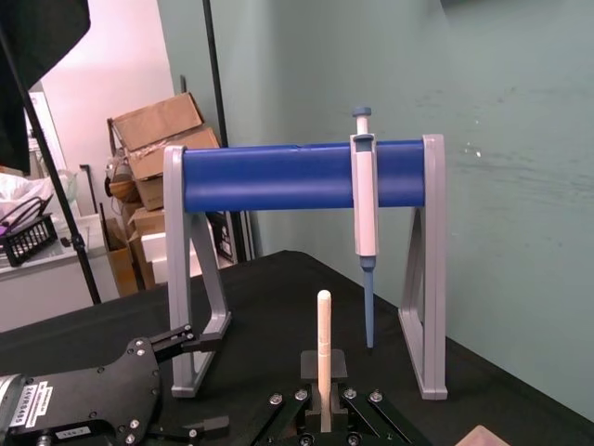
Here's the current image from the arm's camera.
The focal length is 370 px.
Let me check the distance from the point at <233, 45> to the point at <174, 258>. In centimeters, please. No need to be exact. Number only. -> 133
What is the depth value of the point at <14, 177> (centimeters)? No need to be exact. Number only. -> 119
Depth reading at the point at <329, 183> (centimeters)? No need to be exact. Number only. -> 38
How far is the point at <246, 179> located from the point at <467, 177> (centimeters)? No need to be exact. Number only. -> 51
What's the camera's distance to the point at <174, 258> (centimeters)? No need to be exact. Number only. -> 39
